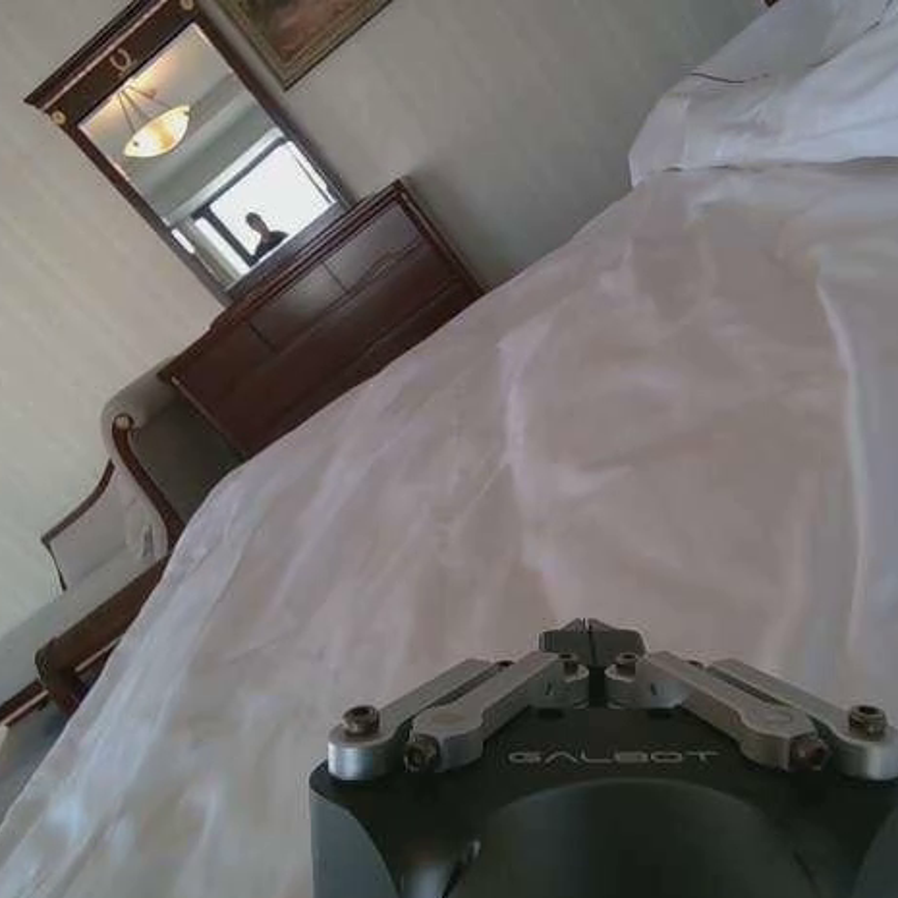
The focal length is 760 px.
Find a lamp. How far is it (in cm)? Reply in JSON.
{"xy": [153, 134], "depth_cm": 284.8}
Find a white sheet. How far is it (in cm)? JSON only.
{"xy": [831, 425], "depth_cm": 41.0}
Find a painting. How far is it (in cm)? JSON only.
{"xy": [294, 33], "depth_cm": 280.9}
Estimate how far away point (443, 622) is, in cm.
49.0
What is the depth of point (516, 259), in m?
3.218
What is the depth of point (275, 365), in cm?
281.1
